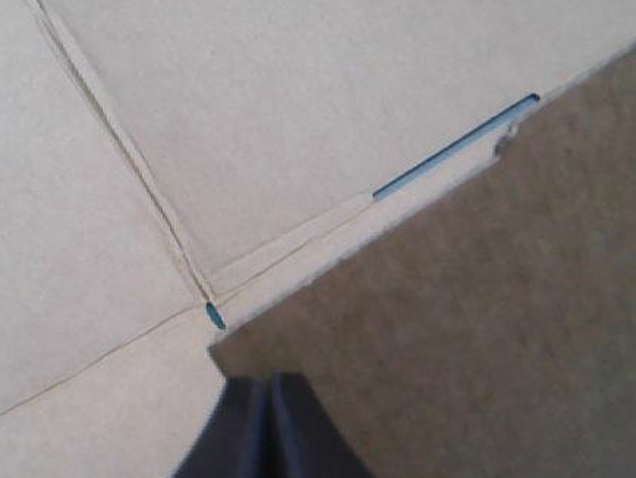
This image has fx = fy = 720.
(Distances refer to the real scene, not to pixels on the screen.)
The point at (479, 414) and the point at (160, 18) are 29.8 cm apart.
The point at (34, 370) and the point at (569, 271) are 25.3 cm apart.
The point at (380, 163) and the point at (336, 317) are 24.4 cm apart.
